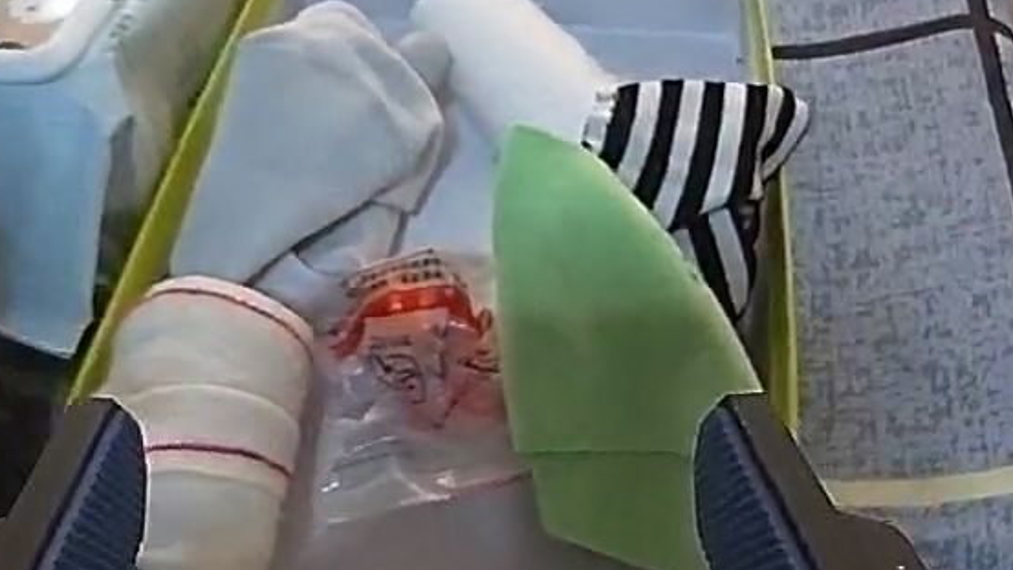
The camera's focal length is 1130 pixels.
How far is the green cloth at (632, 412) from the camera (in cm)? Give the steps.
True size ≈ 8.3 cm
Opposite edges: (617, 177), (643, 568)
Apparent size = √((643 − 617)² + (568 − 177)²) = 392 px
Distance = focal length × true size ÷ apparent size = 1130 × 8.3 ÷ 392 = 23.9 cm
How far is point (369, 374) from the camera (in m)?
0.254
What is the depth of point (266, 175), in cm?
27.3
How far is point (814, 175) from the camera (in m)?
0.307
